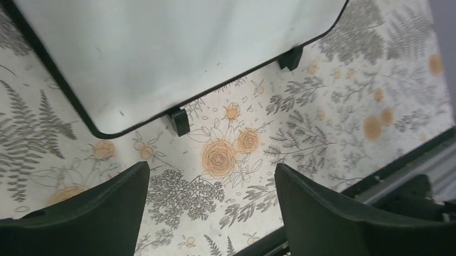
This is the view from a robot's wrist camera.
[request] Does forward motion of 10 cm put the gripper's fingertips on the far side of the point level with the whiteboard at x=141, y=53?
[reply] yes
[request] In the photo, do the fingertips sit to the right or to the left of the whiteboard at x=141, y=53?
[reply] right
